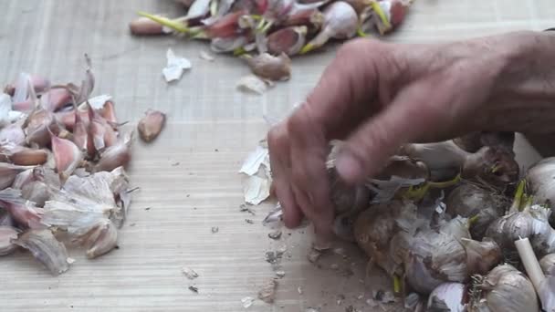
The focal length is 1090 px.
Let me know the depth of the garlic clove at column 45, row 249.
A) 25.9 centimeters B) 56.0 centimeters
Answer:
B)
Measure the width of the garlic clove at column 45, row 249 from the image.
Answer:
1.5 centimeters
How long is the garlic clove at column 45, row 249 in reality?
A) 5.9 centimeters B) 2.9 centimeters
Answer:
B)
